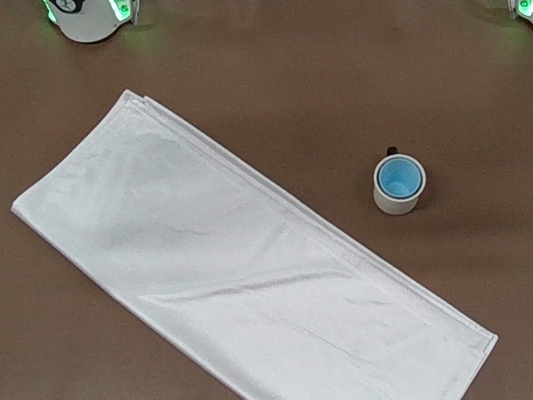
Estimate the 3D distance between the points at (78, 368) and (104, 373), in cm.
4.9
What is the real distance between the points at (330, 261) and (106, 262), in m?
0.426
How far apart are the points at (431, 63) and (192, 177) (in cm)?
56.0
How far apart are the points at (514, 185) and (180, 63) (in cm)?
74.5
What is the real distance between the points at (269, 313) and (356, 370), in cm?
18.8
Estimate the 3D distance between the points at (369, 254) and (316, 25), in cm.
53.4
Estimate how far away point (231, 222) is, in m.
1.123
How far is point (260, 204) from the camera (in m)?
1.129
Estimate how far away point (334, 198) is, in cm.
113.7
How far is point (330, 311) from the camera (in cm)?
105.9
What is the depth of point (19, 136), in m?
1.199
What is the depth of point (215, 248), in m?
1.103
